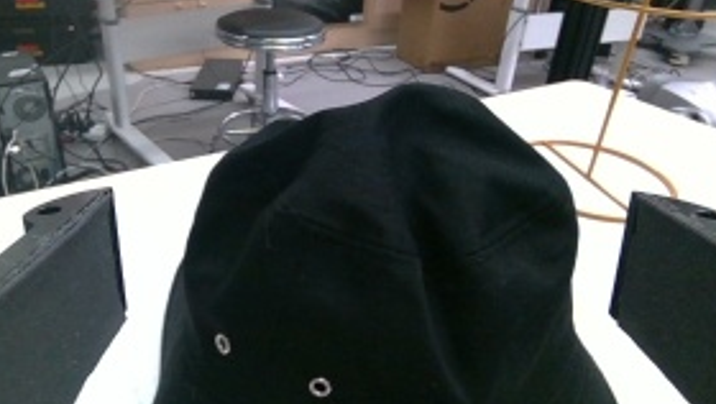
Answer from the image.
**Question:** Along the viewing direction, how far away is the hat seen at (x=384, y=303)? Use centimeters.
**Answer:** 20.3 cm

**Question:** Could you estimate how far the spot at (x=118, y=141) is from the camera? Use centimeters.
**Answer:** 183.1 cm

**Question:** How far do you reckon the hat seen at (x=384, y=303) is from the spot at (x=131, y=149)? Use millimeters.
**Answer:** 1744 mm

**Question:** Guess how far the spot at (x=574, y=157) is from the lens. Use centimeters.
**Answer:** 60.9 cm

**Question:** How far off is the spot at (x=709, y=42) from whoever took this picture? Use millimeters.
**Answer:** 3283 mm

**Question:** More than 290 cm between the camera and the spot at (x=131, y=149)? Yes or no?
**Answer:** no

